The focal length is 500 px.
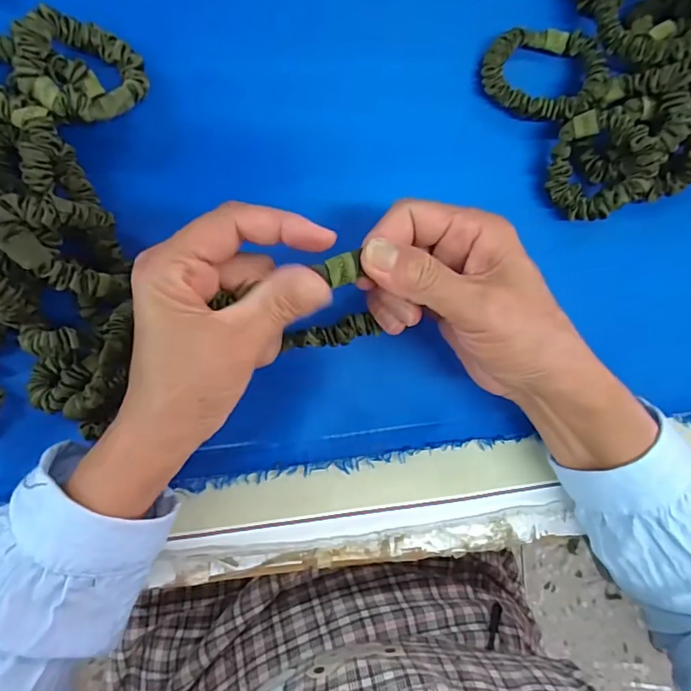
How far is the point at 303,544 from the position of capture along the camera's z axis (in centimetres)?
30.4

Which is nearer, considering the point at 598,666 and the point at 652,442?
the point at 652,442

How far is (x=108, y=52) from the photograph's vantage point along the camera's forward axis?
0.906ft

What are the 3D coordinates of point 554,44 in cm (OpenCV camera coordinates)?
(13.3, -19.1, 31.7)

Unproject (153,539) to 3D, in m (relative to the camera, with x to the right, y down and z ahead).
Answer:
(-0.100, 0.101, 0.260)

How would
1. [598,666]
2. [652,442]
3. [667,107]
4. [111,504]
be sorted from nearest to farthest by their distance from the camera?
[111,504], [652,442], [667,107], [598,666]

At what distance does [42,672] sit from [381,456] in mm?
205

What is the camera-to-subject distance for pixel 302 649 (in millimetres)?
341

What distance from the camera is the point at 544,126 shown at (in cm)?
33.2

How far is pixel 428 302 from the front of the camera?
0.775ft

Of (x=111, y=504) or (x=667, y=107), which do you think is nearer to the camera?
(x=111, y=504)

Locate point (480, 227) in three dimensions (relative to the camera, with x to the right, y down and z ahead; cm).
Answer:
(6.4, -5.6, 23.8)

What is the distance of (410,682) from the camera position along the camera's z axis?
24.1 cm

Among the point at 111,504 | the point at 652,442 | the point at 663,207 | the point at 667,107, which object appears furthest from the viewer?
the point at 663,207

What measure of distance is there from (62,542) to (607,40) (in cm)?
41.3

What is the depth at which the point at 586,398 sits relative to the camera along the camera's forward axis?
0.247 metres

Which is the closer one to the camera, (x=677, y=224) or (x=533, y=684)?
(x=533, y=684)

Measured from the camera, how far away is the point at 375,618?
35.4 centimetres

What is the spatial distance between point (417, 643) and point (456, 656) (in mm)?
34

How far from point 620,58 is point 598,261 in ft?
0.422

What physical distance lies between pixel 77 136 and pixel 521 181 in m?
0.281

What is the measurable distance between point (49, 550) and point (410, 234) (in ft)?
0.737

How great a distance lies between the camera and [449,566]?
1.362 feet
